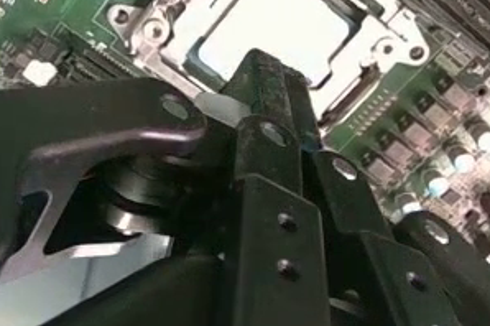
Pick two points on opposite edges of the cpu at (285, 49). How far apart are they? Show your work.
True size ≈ 4.3 cm
Opposite edges: (232, 6), (322, 78)
Size in pixels = √((322 − 232)² + (78 − 6)²) = 115 px
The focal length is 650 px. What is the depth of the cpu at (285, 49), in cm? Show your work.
Distance = focal length × true size ÷ size in pixels = 650 × 4.3 ÷ 115 = 24.3 cm
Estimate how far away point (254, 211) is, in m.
0.091
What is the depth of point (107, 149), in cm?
9.7
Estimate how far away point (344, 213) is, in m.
0.110
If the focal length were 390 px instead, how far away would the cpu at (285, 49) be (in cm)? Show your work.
Distance = focal length × true size ÷ size in pixels = 390 × 4.3 ÷ 115 = 14.6 cm
